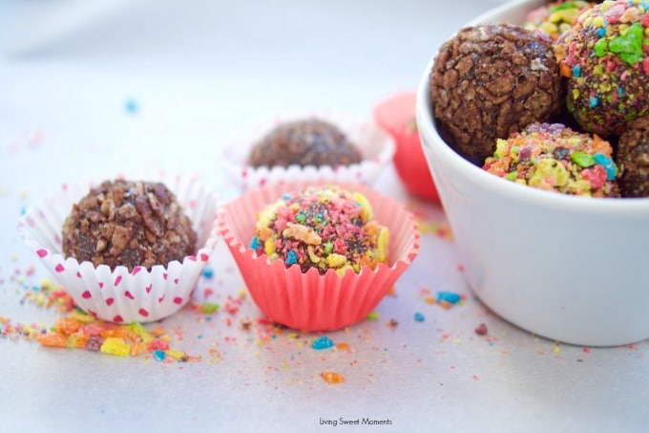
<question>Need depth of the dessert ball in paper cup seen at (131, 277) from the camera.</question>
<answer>The depth is 26.2 cm.</answer>
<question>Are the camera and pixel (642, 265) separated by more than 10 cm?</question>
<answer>yes</answer>
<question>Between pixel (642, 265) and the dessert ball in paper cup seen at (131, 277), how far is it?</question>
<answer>Roughly 11.7 cm.</answer>
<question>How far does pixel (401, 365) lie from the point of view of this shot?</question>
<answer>The camera is 26.1 cm from pixel (401, 365).</answer>
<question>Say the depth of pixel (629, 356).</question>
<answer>Roughly 26.1 cm.</answer>
